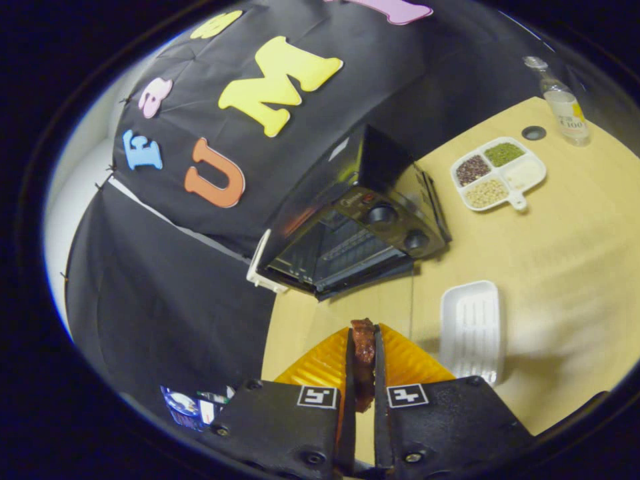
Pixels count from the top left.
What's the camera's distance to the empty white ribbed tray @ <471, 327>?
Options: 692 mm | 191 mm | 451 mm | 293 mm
191 mm
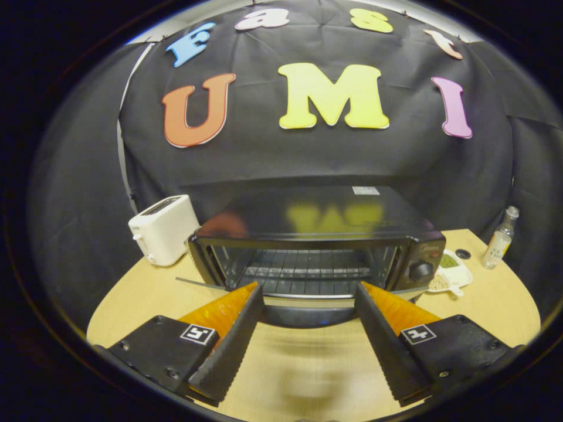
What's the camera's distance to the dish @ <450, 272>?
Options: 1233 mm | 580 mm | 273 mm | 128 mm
273 mm
